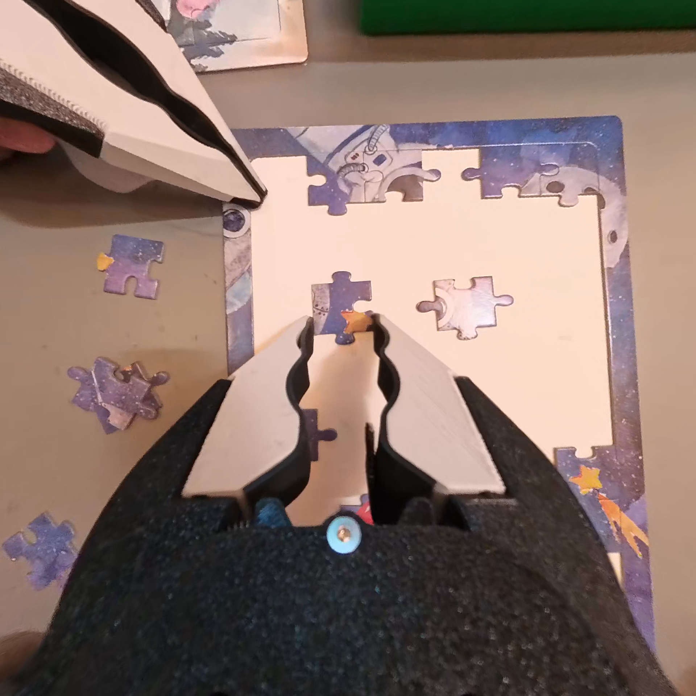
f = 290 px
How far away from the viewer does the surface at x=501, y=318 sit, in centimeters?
15.6 centimeters, roughly.

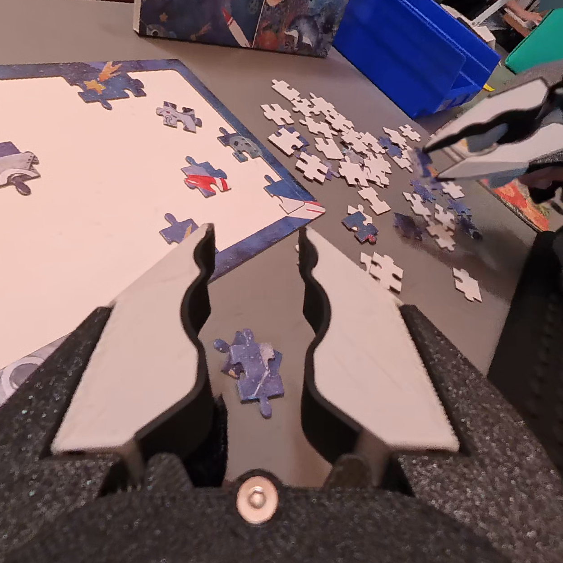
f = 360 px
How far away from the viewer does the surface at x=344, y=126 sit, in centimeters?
43.4 centimeters, roughly.

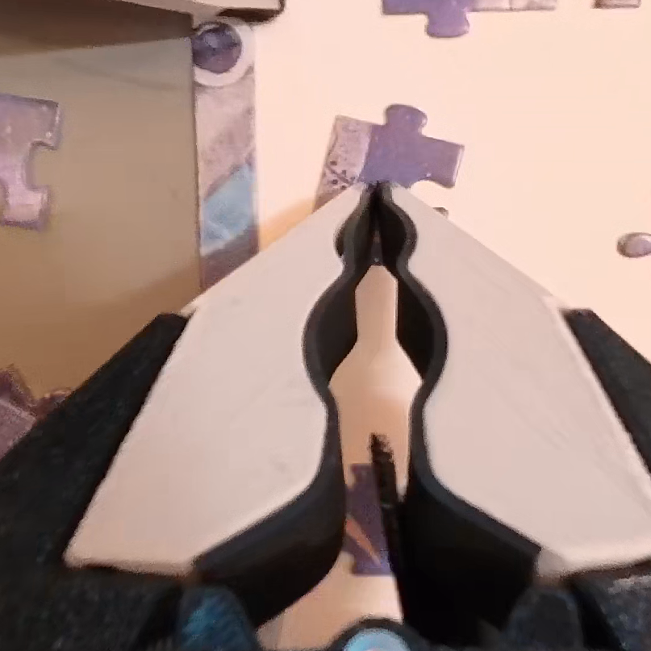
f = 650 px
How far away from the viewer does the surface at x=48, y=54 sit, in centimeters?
15.7 centimeters, roughly.

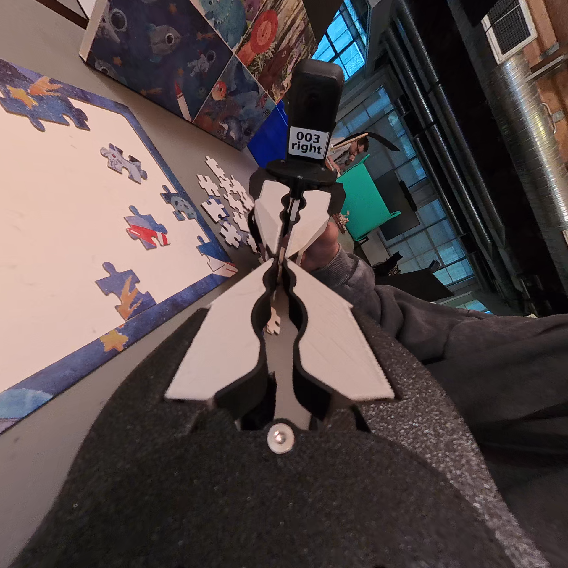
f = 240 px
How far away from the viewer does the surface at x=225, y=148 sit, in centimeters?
44.6 centimeters, roughly.

